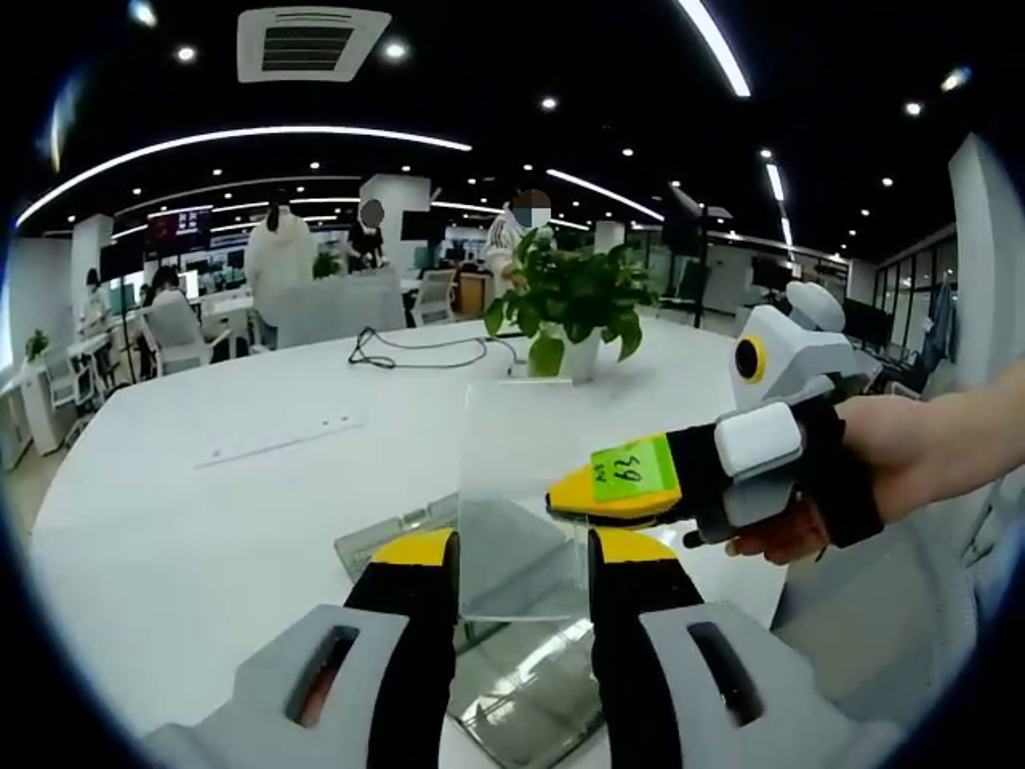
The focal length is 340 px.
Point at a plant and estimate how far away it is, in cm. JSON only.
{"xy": [582, 292], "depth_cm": 60.3}
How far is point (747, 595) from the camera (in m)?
0.21
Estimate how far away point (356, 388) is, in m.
0.62
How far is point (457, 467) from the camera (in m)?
0.41
